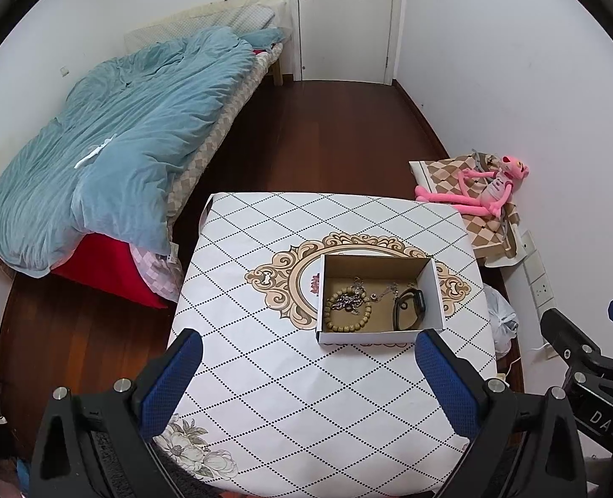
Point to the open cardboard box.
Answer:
(435, 289)

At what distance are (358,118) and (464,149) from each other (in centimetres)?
82.7

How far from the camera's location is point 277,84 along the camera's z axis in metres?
2.013

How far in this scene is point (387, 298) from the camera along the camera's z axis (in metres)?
0.415

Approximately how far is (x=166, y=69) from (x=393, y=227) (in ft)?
5.280

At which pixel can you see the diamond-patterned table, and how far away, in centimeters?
(263, 373), 35.3 centimeters

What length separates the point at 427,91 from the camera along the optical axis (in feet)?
4.560

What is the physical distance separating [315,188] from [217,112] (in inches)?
23.99

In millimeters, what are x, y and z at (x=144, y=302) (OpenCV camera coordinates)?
(-485, 157, 655)

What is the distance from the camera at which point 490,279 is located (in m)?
0.850

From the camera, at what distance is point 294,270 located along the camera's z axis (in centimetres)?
45.3

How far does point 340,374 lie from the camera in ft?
1.151

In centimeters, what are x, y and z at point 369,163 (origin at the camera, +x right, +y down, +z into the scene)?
(34.8, -47.0, 134.1)

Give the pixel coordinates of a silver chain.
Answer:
[354,298]

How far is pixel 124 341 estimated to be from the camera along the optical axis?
792mm

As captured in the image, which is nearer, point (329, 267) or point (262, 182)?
point (329, 267)

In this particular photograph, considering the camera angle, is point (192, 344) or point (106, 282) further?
point (106, 282)

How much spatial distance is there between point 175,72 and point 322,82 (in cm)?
151.4

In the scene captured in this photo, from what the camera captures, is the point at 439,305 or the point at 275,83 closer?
the point at 439,305

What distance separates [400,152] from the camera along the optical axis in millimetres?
1410
